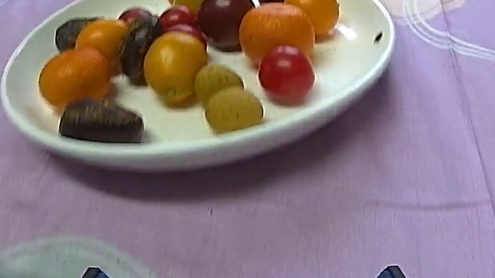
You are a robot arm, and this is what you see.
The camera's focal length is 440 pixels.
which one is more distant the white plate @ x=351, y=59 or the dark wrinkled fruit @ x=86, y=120 the white plate
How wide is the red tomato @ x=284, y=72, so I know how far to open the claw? 3.0 centimeters
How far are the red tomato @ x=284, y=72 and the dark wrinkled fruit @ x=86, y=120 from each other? 10.3 centimeters
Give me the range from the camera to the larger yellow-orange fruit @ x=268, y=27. 24.8 centimeters
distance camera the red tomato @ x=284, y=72 22.6 centimeters
